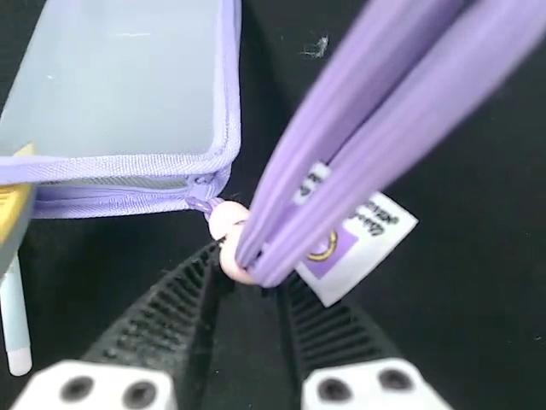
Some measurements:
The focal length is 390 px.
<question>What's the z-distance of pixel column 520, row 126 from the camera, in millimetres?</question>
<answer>The depth is 279 mm.</answer>
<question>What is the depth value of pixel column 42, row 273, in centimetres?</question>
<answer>24.9 cm, roughly.</answer>
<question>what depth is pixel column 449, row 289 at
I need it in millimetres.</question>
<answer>252 mm, roughly.</answer>
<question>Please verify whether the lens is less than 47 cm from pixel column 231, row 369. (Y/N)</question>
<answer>Y</answer>
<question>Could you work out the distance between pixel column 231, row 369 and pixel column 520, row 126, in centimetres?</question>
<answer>26.0 cm</answer>
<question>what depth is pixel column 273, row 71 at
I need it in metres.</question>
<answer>It's roughly 0.285 m from the lens.</answer>
